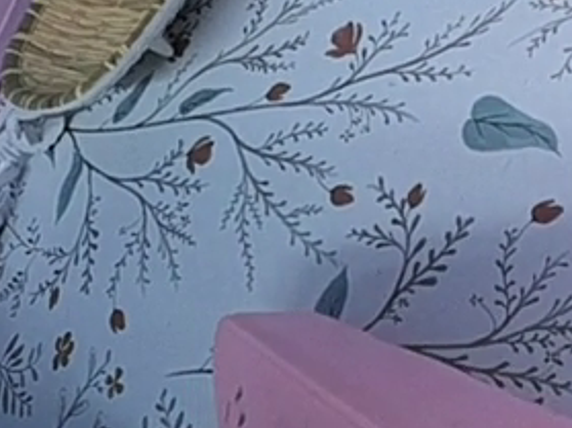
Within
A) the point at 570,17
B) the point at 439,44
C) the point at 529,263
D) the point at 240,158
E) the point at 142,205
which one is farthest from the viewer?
the point at 142,205

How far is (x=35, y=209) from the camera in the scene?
359 millimetres

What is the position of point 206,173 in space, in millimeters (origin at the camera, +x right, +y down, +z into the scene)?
(-31, -16, 272)

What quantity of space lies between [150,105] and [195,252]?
0.095m

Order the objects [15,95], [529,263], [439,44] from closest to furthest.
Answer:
[529,263], [439,44], [15,95]

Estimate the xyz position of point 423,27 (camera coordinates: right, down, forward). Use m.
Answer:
(0.046, -0.064, 0.228)

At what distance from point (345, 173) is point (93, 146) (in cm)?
16.7

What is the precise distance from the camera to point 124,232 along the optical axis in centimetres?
29.4

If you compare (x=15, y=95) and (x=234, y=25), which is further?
(x=15, y=95)

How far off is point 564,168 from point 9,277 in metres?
0.287

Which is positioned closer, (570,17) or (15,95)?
(570,17)

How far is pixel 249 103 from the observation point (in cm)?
27.2

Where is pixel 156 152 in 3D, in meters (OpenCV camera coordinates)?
(-0.056, -0.027, 0.300)

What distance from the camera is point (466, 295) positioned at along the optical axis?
17.9 centimetres

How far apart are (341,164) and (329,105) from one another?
0.088 feet

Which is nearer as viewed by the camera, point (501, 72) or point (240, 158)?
point (501, 72)

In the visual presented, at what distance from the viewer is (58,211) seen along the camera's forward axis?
1.118 feet

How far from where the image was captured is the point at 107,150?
330 millimetres

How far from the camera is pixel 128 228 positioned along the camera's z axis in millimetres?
292

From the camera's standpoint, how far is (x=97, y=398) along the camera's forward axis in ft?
0.865

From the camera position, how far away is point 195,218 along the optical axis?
10.43 inches

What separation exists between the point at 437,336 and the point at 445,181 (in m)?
0.046
